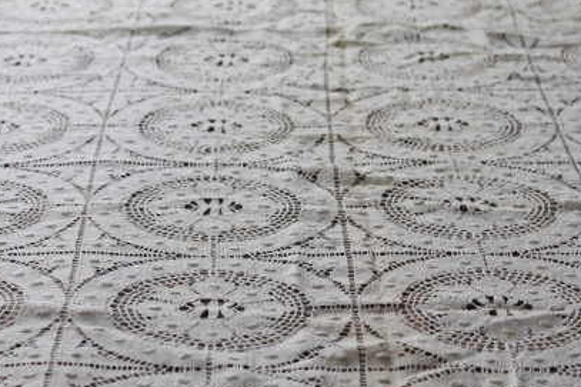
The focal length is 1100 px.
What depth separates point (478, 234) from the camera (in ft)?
3.01

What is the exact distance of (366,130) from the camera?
1.09 metres

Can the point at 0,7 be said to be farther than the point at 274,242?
Yes

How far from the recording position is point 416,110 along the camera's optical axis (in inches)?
44.6

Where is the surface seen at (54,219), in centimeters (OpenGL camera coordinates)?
(-20, -2, -93)

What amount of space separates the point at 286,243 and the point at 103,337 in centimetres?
19

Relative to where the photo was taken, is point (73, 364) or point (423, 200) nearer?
point (73, 364)

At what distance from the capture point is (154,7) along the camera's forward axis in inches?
53.9

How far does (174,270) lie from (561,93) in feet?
1.68

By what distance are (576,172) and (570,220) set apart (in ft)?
0.30

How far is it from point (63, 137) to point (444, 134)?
0.37 m

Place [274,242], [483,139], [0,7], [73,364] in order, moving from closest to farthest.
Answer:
[73,364] → [274,242] → [483,139] → [0,7]

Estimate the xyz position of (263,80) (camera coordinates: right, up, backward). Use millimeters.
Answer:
(-29, 122, -1192)

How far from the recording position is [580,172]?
1.01 metres

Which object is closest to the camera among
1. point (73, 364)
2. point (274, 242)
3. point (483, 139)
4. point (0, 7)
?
point (73, 364)

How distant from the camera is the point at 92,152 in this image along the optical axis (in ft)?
3.41

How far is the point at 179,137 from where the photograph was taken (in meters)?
1.07

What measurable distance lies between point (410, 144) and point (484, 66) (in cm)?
22

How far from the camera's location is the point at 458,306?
825 millimetres

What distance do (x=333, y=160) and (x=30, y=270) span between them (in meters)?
0.31

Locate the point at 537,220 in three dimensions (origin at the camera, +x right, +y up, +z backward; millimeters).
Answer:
(208, -23, -937)

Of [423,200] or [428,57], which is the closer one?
[423,200]

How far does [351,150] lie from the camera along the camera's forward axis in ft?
3.45
